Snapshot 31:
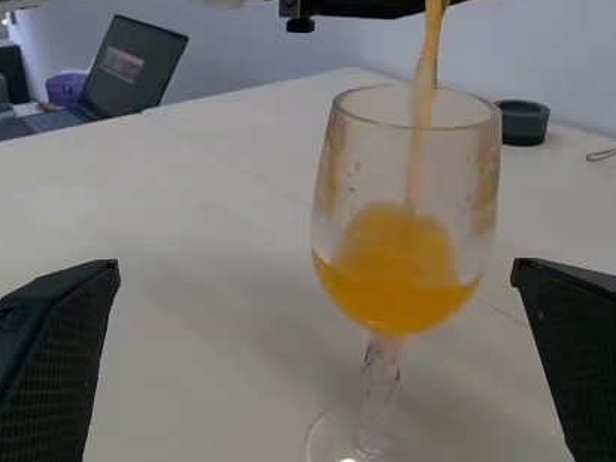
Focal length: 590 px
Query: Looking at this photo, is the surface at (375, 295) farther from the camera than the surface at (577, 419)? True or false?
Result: True.
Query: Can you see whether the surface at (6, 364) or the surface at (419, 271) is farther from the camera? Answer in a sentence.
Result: I'd go with the surface at (419, 271).
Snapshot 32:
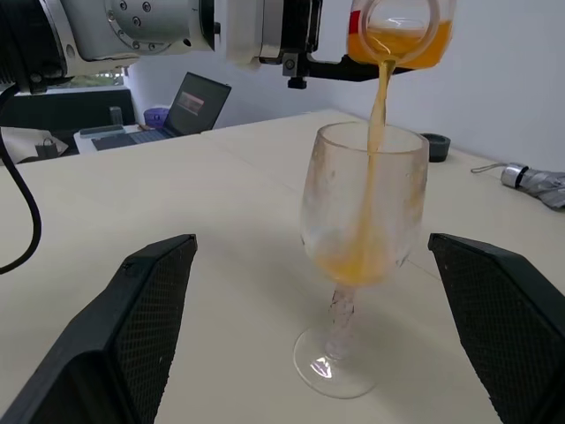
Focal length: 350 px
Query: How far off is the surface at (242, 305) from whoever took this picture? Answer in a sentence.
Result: I'd estimate 30.5 cm.
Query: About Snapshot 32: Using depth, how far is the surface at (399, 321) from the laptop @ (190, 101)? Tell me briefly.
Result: Just about 86.2 cm.
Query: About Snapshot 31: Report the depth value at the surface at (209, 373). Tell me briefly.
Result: Depth: 32.6 cm.
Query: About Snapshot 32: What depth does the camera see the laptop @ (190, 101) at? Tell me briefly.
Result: 97.0 cm, roughly.
